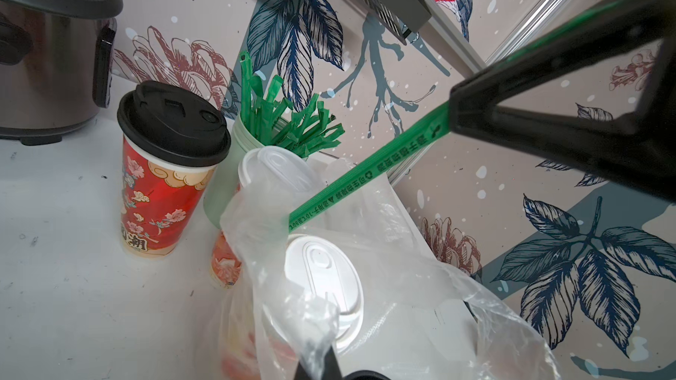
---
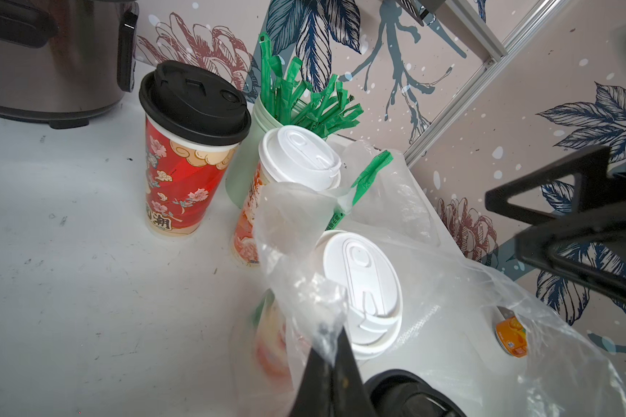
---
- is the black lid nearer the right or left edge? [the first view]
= left
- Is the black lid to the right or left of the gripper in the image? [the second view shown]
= left
